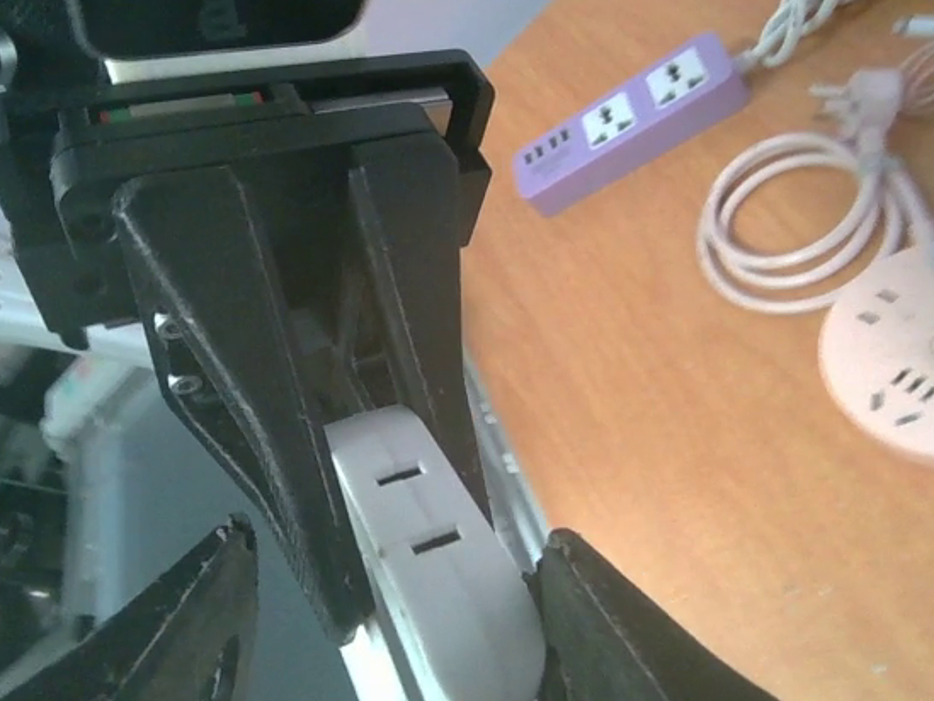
Along the camera's viewing axis, the purple power strip is 42.1 cm out.
Side to side, the width of the purple power strip is about 5.4 cm.
The true length of the purple power strip, not its pixel size, is 15.7 cm.
